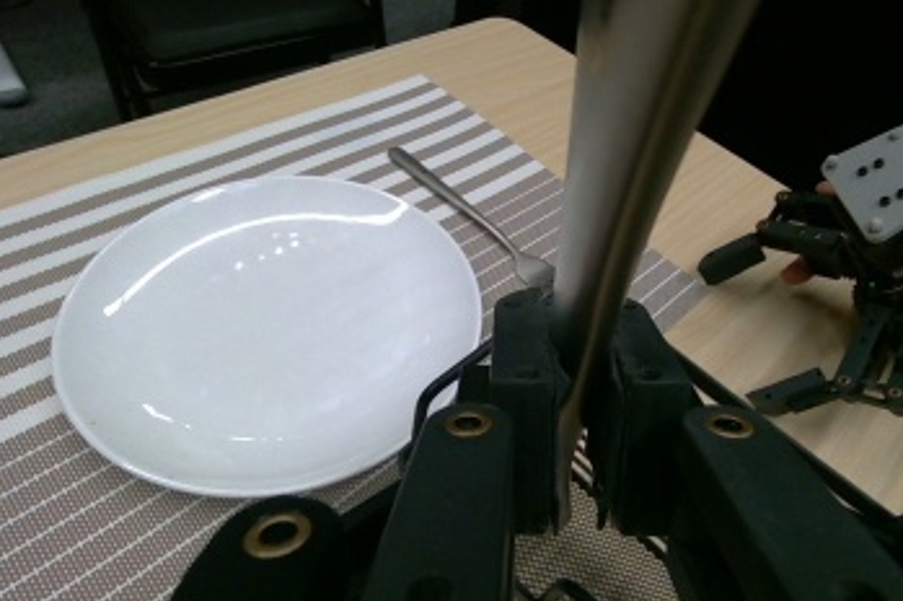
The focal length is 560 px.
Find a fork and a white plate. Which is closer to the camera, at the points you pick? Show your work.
Fork: pixel (472, 216), depth ≈ 36.5 cm
White plate: pixel (262, 322), depth ≈ 29.1 cm
Comparison: 29.1 < 36.5
Answer: white plate
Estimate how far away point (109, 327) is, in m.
0.27
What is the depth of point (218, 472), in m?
0.23
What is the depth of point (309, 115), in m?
0.41
